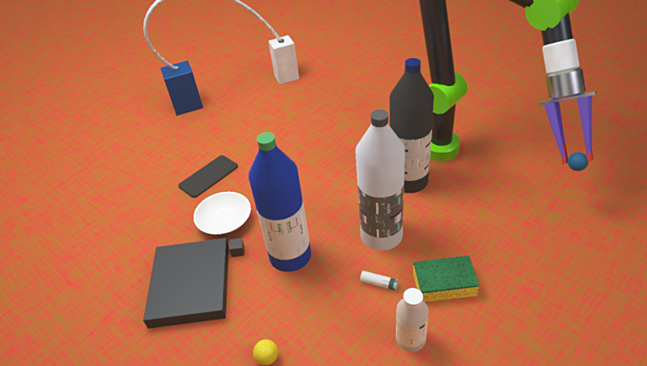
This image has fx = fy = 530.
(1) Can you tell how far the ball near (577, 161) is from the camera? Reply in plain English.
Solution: From where the picture was taken, the ball near (577, 161) is about 101.1 centimeters away.
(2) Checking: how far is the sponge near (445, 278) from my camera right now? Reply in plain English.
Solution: From where the picture was taken, the sponge near (445, 278) is about 97.2 centimeters away.
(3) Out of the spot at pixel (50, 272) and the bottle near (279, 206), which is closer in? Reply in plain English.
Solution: Comparing the spot at pixel (50, 272) with the bottle near (279, 206), the nearer to the camera is the bottle near (279, 206).
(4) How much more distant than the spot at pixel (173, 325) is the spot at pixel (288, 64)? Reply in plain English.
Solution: Seen from the camera, the spot at pixel (288, 64) lies further off than the spot at pixel (173, 325) by about 52.7 centimeters.
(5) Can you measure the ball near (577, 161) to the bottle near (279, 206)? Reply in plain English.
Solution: The 3D distance between the ball near (577, 161) and the bottle near (279, 206) comes to 57.7 centimeters.
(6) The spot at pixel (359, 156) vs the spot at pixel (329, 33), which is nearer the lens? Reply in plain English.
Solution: Of the spot at pixel (359, 156) and the spot at pixel (329, 33), the one in front from the camera's view is the spot at pixel (359, 156).
